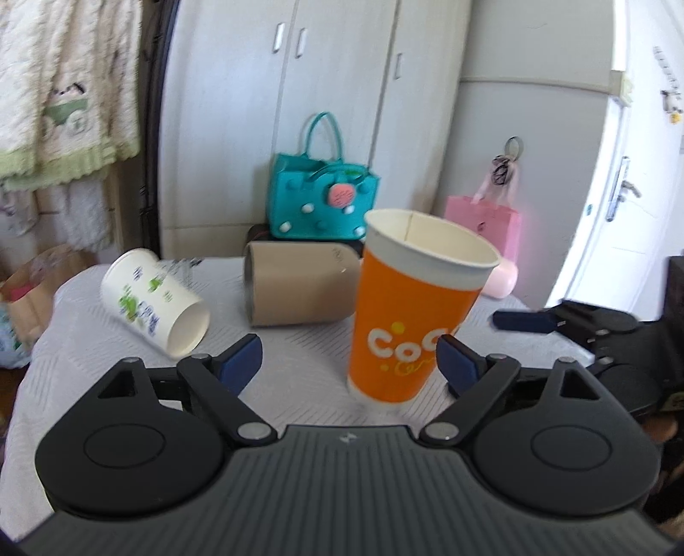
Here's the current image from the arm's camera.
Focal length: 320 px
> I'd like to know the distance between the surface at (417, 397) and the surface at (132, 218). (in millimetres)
1185 millimetres
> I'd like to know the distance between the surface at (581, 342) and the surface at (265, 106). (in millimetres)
937 millimetres
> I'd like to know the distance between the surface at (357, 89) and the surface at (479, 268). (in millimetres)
965 millimetres
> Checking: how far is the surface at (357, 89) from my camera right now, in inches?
36.8 inches
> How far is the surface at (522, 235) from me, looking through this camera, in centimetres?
91.2 centimetres
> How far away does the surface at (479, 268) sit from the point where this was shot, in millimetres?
161 millimetres
